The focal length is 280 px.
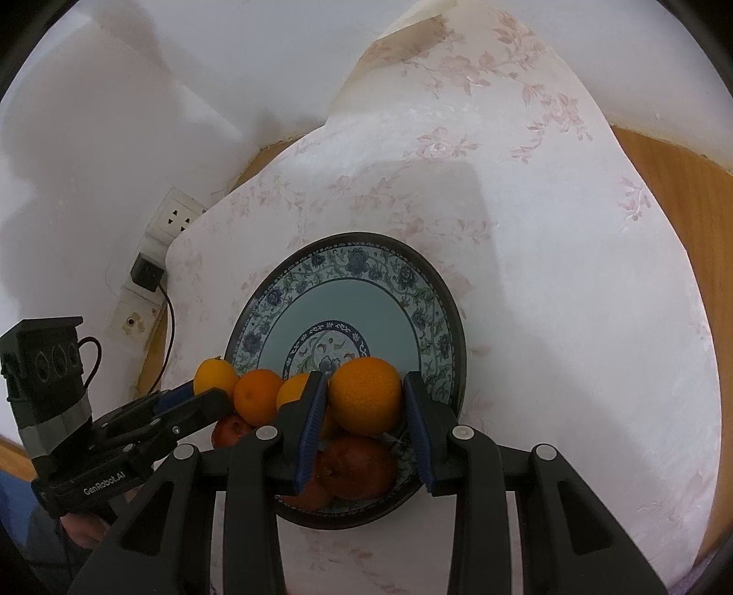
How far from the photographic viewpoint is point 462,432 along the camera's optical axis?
7.2 cm

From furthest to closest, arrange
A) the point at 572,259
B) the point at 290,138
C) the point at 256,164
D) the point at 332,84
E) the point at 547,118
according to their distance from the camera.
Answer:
1. the point at 256,164
2. the point at 290,138
3. the point at 332,84
4. the point at 547,118
5. the point at 572,259

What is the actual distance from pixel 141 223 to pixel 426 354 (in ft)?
1.53

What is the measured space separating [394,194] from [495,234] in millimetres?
87

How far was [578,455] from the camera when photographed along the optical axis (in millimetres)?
83

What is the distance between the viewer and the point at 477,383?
0.399 feet

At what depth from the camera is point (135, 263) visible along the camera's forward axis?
314 millimetres

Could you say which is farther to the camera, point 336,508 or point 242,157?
point 242,157

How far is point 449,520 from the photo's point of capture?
0.10 m

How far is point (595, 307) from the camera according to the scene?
0.332 feet

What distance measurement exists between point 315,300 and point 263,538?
158 mm

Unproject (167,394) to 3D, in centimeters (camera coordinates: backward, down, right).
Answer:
(-15.5, 5.8, -14.0)

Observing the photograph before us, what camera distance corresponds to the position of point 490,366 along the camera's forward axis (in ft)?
0.40

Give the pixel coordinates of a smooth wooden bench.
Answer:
(687, 192)

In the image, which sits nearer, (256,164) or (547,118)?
(547,118)

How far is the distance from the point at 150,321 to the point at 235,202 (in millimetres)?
272

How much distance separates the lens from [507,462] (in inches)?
2.53

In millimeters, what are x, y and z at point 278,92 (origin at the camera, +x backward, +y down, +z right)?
(-270, -284, -114)

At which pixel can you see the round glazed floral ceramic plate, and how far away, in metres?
(415, 293), 0.144 metres
